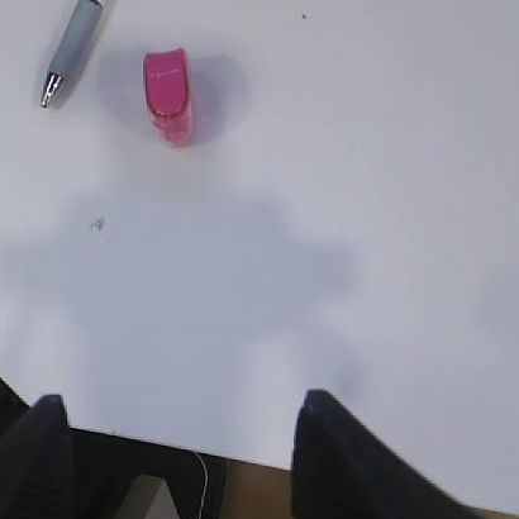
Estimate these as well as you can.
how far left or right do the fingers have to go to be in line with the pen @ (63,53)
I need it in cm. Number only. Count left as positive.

5.0

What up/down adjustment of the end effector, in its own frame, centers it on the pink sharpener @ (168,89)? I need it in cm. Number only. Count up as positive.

3.8

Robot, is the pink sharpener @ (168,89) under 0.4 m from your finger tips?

yes

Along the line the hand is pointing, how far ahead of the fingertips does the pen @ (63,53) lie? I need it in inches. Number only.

8.5

